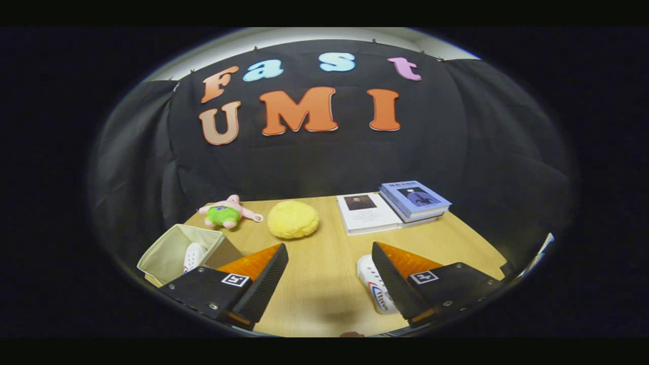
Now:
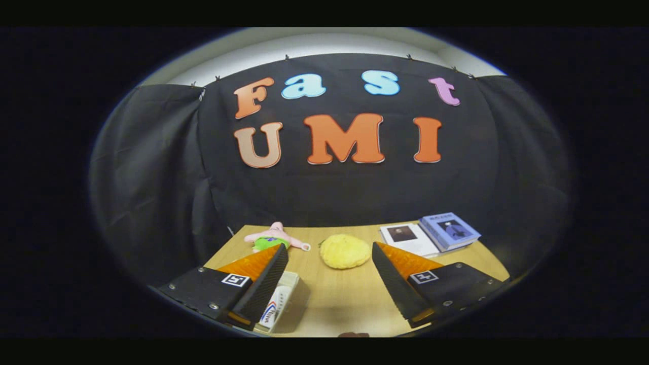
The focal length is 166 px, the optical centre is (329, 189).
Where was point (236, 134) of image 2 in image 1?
[201, 116]
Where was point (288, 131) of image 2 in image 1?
[246, 108]
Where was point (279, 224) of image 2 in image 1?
[235, 196]
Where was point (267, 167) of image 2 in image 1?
[226, 142]
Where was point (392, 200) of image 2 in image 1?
[349, 170]
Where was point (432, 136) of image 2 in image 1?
[389, 105]
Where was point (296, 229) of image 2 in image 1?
[254, 203]
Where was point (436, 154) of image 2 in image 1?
[394, 123]
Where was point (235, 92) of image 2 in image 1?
[204, 81]
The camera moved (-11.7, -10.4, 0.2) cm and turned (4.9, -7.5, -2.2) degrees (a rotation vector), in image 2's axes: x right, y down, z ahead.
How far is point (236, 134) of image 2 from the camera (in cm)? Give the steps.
Match in image 1: (201, 116)
Lens distortion: too large to triangulate
Depth by eye ≈ 81.4 cm
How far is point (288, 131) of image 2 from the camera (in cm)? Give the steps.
Match in image 1: (246, 108)
Lens distortion: too large to triangulate
Depth by eye ≈ 78.8 cm
